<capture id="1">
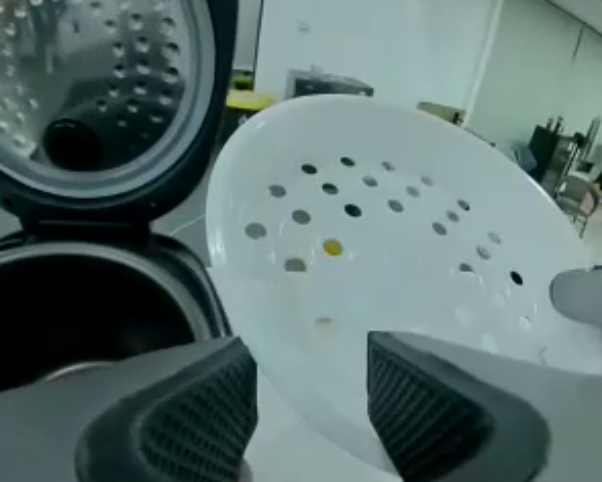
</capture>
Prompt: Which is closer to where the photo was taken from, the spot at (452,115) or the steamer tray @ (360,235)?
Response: steamer tray @ (360,235)

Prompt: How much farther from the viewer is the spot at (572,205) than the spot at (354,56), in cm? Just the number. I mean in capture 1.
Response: 43.9

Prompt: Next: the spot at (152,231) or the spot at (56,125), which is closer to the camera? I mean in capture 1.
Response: spot at (56,125)

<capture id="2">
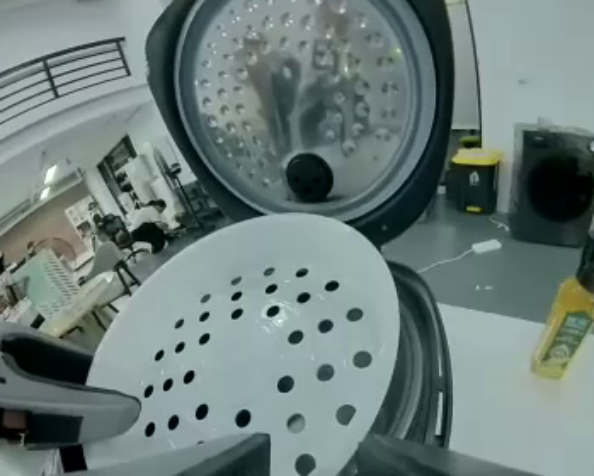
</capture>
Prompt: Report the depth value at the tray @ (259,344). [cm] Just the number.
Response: 16.8

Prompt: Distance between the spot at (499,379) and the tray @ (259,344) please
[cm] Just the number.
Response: 31.7

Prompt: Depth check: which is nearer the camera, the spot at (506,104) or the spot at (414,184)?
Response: spot at (414,184)

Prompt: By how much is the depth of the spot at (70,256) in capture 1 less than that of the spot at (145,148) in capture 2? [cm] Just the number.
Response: 394.9

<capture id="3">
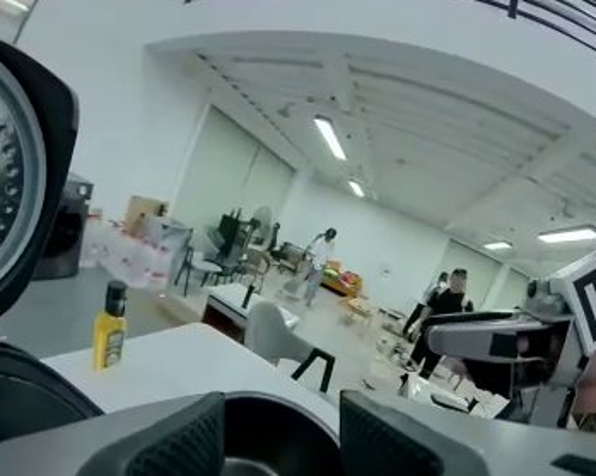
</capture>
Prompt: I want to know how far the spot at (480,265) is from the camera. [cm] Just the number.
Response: 454.1

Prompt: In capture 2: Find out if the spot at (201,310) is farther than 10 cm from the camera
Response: yep

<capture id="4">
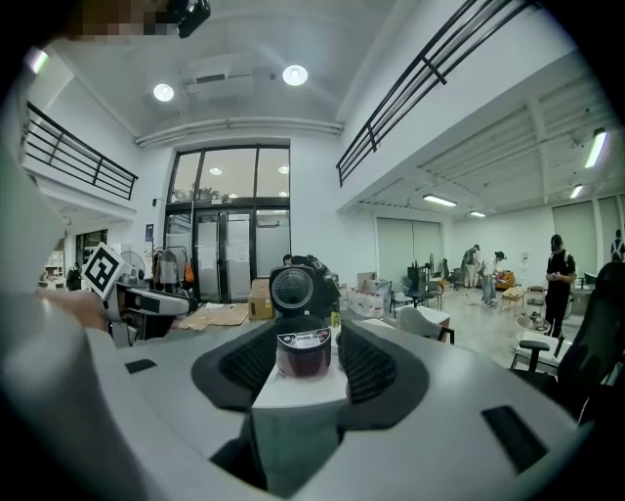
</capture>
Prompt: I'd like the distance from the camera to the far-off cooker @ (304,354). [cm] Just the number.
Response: 45.6

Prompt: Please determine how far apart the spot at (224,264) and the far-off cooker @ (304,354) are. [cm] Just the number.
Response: 356.4

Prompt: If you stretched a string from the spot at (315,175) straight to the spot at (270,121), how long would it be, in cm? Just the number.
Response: 185.6

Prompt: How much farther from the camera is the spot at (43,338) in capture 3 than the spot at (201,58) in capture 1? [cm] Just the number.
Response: 87.6

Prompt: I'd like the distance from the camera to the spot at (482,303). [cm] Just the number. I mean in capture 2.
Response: 125.6

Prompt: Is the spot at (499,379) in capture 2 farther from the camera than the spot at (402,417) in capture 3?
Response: yep

